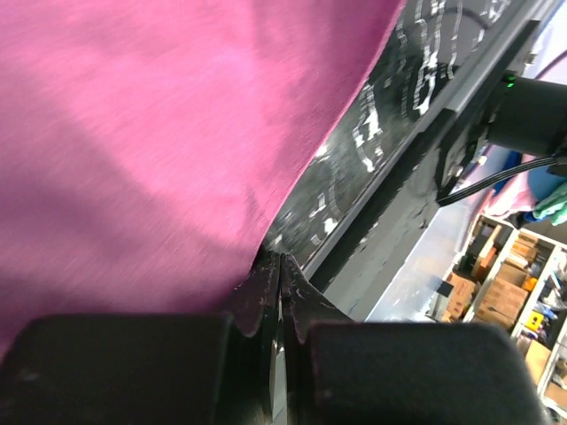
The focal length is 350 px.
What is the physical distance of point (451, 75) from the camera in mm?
233

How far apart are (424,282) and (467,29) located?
38.1cm

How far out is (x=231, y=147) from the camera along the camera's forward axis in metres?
0.11

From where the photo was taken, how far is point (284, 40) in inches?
4.18

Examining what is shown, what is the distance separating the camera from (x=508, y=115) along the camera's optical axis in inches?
11.78

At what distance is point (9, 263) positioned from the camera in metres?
0.07

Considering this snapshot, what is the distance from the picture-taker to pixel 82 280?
8.1cm

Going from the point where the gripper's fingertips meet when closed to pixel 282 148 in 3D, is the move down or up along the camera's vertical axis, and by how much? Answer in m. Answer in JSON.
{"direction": "up", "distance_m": 0.043}

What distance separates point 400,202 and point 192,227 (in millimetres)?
193

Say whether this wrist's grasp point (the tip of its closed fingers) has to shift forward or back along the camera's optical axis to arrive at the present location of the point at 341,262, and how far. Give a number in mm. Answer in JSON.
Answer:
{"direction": "forward", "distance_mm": 75}

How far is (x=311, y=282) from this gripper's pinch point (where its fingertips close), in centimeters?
7.1

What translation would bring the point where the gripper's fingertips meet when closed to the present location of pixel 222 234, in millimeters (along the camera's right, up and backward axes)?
(-19, 13, 35)

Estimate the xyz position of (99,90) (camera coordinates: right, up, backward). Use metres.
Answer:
(-0.038, 0.026, -0.070)

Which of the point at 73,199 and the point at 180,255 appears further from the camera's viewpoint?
the point at 180,255

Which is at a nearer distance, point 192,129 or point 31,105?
point 31,105

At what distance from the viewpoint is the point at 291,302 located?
0.09 m

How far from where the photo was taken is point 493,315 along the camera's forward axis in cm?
302.1

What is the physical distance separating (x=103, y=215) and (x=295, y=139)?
0.07 meters

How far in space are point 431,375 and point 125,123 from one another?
77mm

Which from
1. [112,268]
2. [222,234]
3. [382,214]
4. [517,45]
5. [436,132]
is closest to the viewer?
[112,268]

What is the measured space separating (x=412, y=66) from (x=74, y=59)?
6.55 inches

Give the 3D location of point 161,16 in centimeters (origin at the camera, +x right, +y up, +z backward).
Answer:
(-2.7, 4.4, -7.5)

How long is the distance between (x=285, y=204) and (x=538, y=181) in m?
0.72

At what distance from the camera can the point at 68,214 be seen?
0.07 m

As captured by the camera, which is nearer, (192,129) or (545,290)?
(192,129)

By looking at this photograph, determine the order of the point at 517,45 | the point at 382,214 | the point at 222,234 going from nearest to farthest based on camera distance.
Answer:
the point at 222,234, the point at 382,214, the point at 517,45

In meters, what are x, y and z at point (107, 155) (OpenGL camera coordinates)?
(-0.039, 0.013, -0.076)
